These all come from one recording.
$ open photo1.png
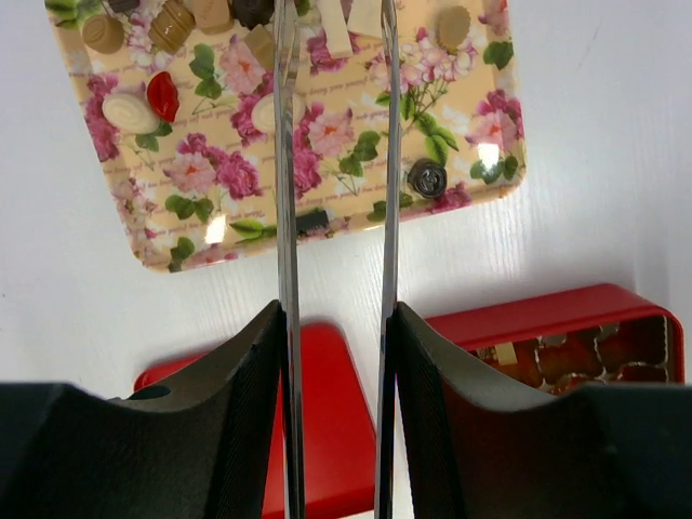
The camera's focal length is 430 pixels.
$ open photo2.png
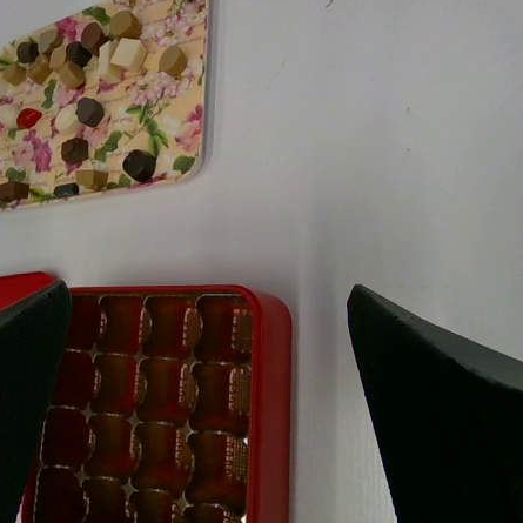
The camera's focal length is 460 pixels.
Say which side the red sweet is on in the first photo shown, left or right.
left

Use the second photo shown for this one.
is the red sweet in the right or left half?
left

